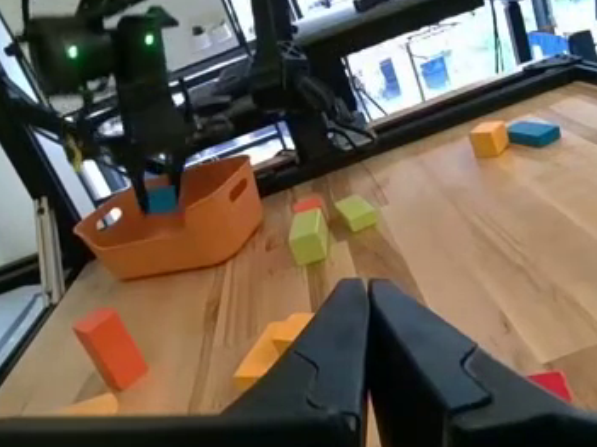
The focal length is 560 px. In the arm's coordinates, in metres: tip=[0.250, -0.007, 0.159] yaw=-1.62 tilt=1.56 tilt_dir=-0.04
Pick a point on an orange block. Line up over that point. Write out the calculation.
Orange block: at (109, 344)
Where the gripper would land: below the picture
Error right in the picture ≈ -0.236 m
Error up in the picture ≈ 0.274 m
Picture right, in the arm's axes = (cos(yaw), sin(yaw)) = (cos(-1.62), sin(-1.62)) = (-0.049, -0.999)
Picture up, in the arm's axes = (-sin(yaw), cos(yaw)) = (0.999, -0.049)
Move = error right × picture right + error up × picture up = -0.236 × (-0.049, -0.999) + 0.274 × (0.999, -0.049) = (0.285, 0.222) m
Goal = tip + move = (0.250, -0.007) + (0.285, 0.222) = (0.535, 0.215) m
Distance to move = √(0.285² + 0.222²) = 0.361 m
Lined up to begin with (within 0.02 m)? 0.361 ≥ 0.02, so no
